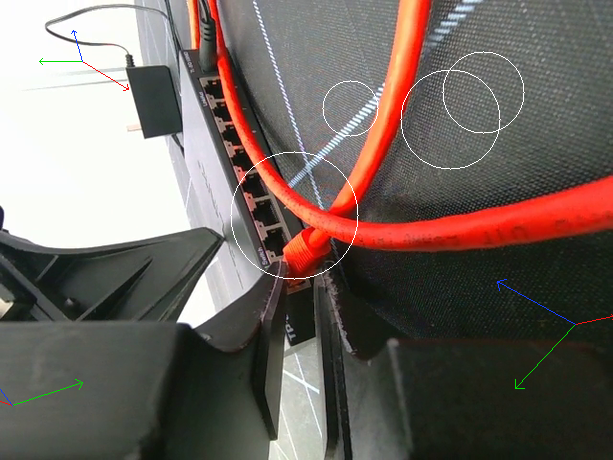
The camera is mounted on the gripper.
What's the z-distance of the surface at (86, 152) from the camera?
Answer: Approx. 25.9 inches.
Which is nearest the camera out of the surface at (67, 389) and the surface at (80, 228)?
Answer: The surface at (67, 389).
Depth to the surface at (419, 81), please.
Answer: Approx. 3.2 inches.
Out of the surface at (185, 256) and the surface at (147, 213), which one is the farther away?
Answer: The surface at (147, 213).
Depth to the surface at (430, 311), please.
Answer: Approx. 3.9 inches.
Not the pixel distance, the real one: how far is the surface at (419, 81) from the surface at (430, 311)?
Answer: Approx. 2.3 inches.
